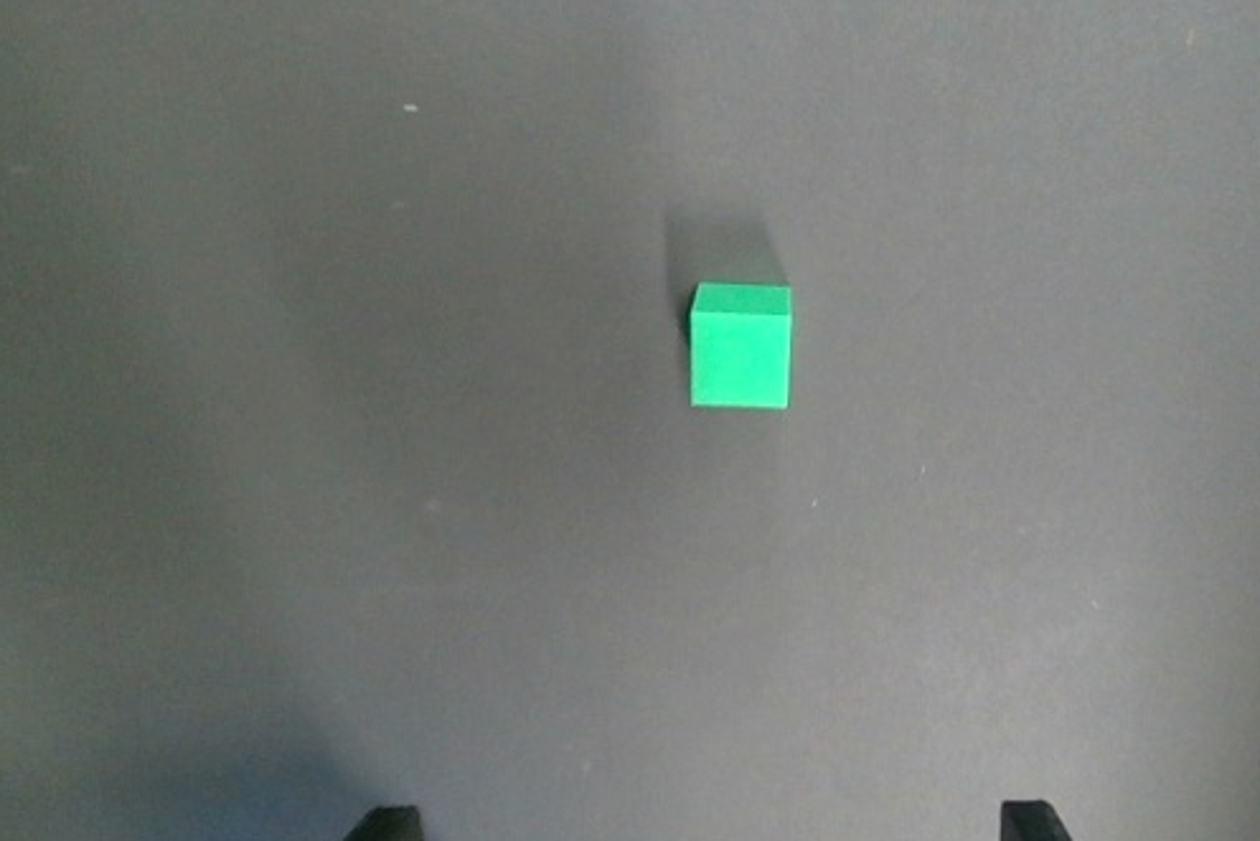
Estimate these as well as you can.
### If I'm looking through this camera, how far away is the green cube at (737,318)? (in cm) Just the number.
33.9

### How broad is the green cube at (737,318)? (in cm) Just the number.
3.4

